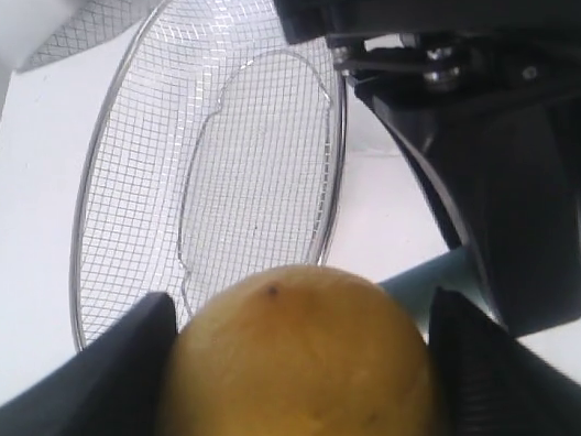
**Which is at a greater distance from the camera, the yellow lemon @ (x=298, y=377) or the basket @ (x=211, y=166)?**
The basket.

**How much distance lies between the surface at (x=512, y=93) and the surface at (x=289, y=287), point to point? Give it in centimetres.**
About 5.6 centimetres.

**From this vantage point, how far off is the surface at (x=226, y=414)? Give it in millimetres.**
About 89 millimetres.

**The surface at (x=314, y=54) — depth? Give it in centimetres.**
About 36.8 centimetres.

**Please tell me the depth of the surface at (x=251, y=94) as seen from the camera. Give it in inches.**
About 15.8 inches.

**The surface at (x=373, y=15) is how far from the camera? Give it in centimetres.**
About 10.7 centimetres.

